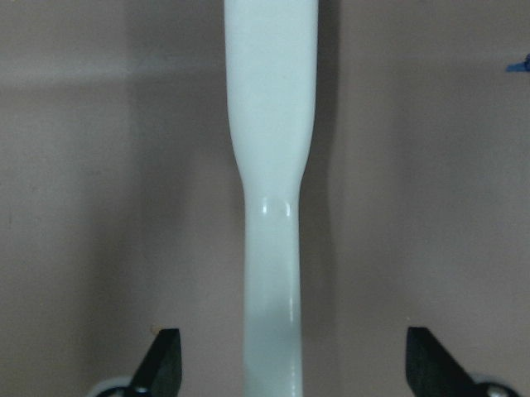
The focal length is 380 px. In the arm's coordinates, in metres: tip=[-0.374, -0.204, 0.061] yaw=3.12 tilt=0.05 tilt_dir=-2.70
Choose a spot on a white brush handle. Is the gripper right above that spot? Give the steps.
White brush handle: at (271, 33)
Spot straight below the gripper: (296, 335)
Offset right in the image ≈ -0.008 m
Offset up in the image ≈ 0.125 m
Image right, in the arm's axes = (cos(yaw), sin(yaw)) = (cos(3.12), sin(3.12)) = (-1.000, 0.022)
Image up, in the arm's axes = (-sin(yaw), cos(yaw)) = (-0.022, -1.000)
Move = offset right × image right + offset up × image up = -0.008 × (-1.000, 0.022) + 0.125 × (-0.022, -1.000) = (0.005, -0.125) m
New position = tip + move = (-0.374, -0.204) + (0.005, -0.125) = (-0.369, -0.329) m
Length of the move = √(0.005² + (-0.125)²) = 0.125 m
Lined up (within 0.02 m)? 0.125 ≥ 0.02, so no
